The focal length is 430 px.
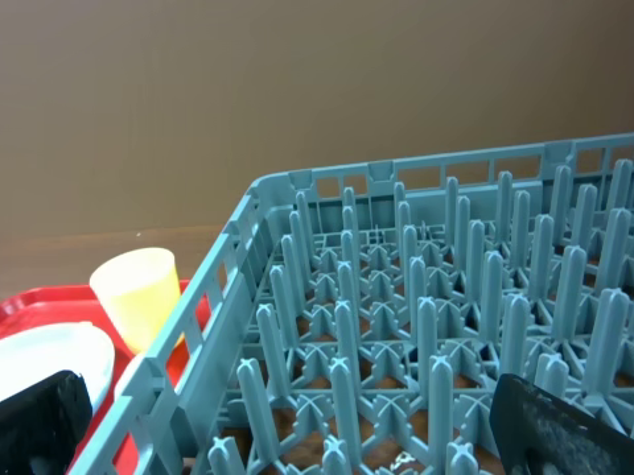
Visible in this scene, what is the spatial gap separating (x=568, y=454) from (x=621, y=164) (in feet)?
1.500

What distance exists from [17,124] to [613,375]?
801 mm

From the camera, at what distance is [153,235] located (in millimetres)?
673

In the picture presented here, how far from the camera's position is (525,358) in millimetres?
291

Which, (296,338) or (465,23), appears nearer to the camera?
(296,338)

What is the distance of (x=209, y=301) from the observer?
1.097ft

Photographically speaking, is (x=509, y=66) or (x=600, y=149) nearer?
(x=600, y=149)

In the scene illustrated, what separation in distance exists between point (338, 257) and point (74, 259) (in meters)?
0.426

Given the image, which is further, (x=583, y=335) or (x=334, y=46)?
(x=334, y=46)

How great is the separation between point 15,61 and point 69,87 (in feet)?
0.291

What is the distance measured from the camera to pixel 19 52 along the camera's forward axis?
1.945 ft

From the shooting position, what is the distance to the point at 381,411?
0.289m

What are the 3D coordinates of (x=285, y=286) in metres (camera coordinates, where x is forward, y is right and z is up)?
(0.356, -0.026, -0.041)

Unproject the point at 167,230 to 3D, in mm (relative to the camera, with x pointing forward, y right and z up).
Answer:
(681, -244, 12)

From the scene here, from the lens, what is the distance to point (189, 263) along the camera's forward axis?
1.888ft

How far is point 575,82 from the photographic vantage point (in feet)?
1.789

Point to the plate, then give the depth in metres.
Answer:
(0, 383), 0.375 metres

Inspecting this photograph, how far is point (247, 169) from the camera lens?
25.02 inches

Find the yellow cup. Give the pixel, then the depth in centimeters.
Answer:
[139,297], 34.8 centimeters
